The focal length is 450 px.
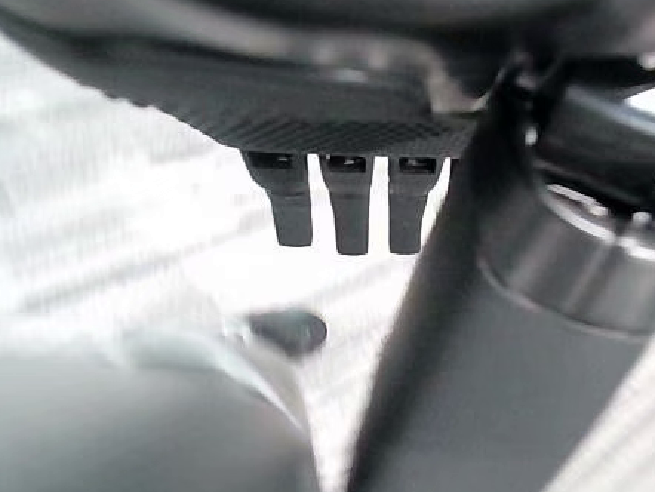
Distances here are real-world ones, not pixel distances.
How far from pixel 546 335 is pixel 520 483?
0.030 metres

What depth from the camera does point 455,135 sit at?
0.068 m

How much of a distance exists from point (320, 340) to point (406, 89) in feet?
1.773

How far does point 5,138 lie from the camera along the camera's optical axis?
1.830ft

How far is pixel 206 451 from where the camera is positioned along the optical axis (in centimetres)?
15.9

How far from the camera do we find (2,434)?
9.5cm

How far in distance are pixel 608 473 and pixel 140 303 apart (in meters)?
0.752

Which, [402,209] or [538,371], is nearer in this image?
[538,371]

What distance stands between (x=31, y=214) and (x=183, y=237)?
6.08 inches

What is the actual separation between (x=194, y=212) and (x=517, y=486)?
547 mm

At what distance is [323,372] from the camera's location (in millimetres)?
576

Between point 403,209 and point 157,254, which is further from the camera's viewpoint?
point 157,254

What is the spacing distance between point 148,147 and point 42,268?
17.9 cm

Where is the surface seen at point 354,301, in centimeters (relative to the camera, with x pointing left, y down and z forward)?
(-3.6, 7.4, 59.3)

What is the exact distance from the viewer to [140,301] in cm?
55.5

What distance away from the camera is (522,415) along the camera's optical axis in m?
0.060

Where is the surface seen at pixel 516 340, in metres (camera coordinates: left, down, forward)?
(-0.024, 0.012, 0.054)

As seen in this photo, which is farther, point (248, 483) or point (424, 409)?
point (248, 483)

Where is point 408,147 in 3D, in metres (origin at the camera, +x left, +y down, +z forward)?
(-0.013, -0.016, 0.075)

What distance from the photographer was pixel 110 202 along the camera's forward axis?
1.850ft

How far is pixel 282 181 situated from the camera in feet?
0.422

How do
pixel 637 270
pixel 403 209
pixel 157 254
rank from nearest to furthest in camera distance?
pixel 637 270, pixel 403 209, pixel 157 254

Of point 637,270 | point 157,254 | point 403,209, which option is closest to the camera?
point 637,270
